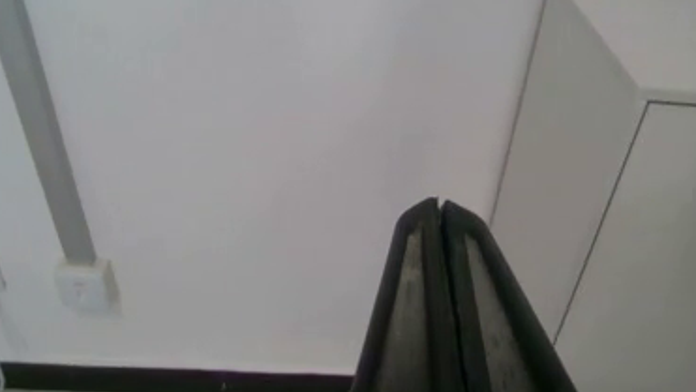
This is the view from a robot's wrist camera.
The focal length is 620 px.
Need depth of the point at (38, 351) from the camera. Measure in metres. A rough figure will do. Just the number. 0.93
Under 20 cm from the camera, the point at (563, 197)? No
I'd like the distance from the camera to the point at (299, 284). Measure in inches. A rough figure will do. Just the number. 33
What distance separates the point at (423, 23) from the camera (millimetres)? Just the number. 635
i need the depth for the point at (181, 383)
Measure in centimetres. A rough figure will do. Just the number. 95
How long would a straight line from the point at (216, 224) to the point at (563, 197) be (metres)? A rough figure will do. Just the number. 0.44
